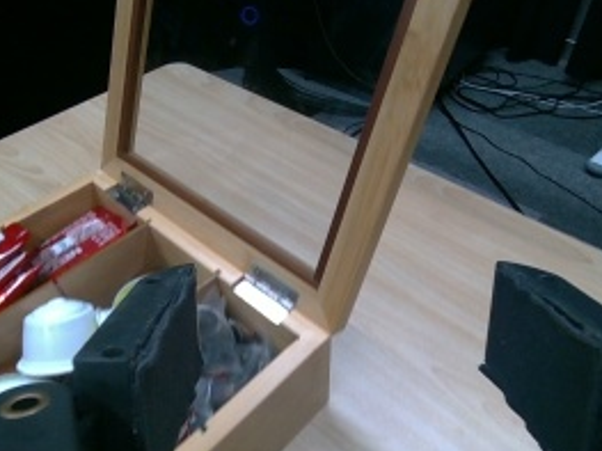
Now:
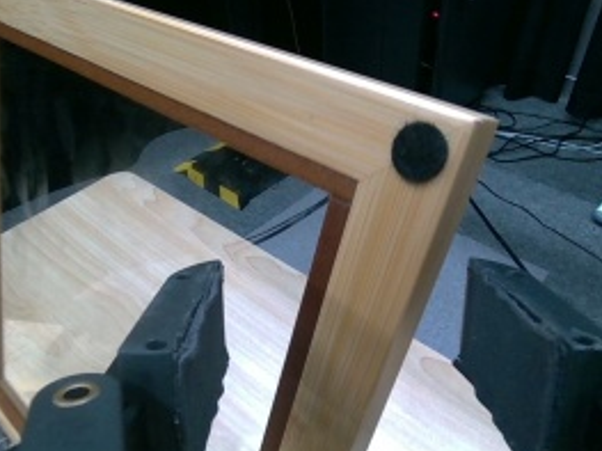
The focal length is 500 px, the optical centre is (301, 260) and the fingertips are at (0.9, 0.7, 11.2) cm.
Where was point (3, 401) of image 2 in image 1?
[137, 164]
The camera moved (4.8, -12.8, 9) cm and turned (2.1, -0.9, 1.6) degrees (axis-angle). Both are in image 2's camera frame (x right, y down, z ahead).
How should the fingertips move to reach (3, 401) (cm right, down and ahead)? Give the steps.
Match in image 1: (137, 164)
Lens distortion: small
Corrected for the turn = (137, 164) rotated by (-2.1, 0.9, -1.6) degrees = (144, 188)
Disparity in y = 188 - 401 = -213 px
Pixels from centre = 188 - 260 = -72 px
Depth = (focal length * move down - pixels from centre * move ahead) / disparity = (500 * (-12.8) - (-72) * 9) / (-213) = (-6400 - (-648)) / (-213) = -5752 / (-213) = 27.0 cm
Right of the camera: about -16.3 cm
Down from the camera: about 7.7 cm
From the fingertips = (right, down, depth) - fingertips = (-16.3, 7.7, 27.0) - (0.9, 0.7, 11.2) = (-17.2, 7.0, 15.8) cm
Between the fingers? no
